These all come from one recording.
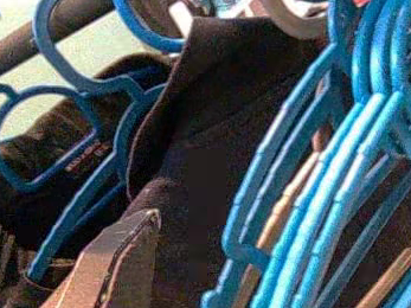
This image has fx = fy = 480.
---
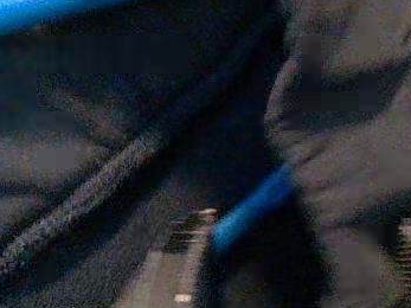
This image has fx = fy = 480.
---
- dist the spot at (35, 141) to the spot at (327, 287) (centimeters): 6.4
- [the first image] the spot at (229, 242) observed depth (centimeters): 16.8
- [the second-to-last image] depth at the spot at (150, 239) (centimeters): 10.4
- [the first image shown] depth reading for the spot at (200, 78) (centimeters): 22.6
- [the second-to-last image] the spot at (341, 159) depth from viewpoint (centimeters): 14.1
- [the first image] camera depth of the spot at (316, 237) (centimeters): 13.7
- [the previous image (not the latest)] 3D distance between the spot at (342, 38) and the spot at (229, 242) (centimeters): 8.0
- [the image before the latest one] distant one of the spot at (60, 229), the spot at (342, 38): spot at (60, 229)
